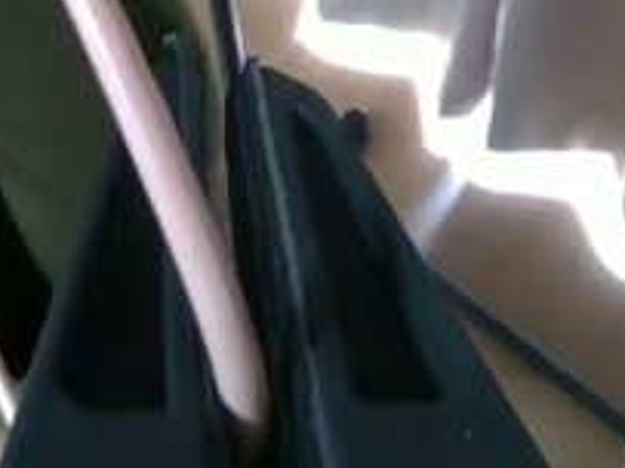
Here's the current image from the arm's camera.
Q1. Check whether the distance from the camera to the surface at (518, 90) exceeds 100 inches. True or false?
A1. false

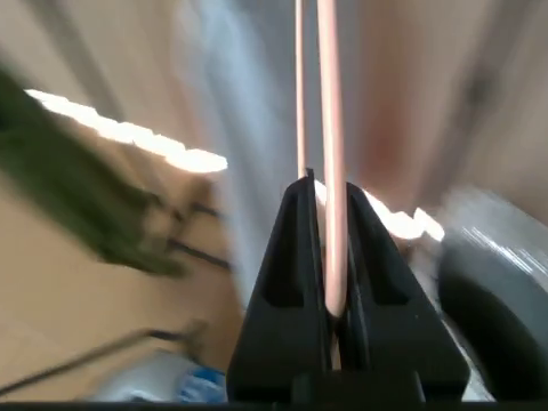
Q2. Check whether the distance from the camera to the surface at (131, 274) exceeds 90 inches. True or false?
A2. false

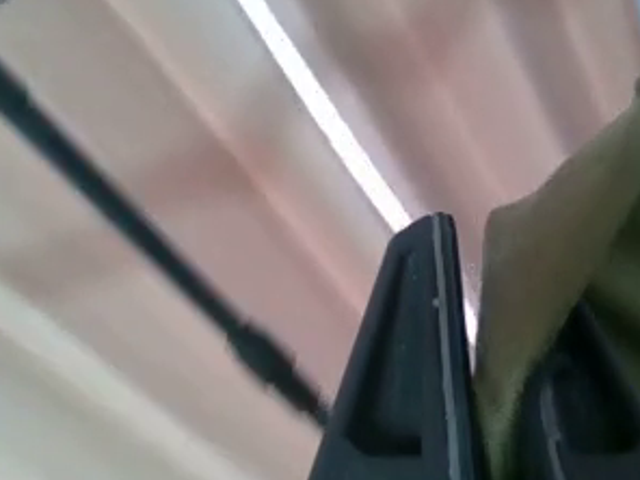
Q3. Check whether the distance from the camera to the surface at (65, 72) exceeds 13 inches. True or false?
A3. true

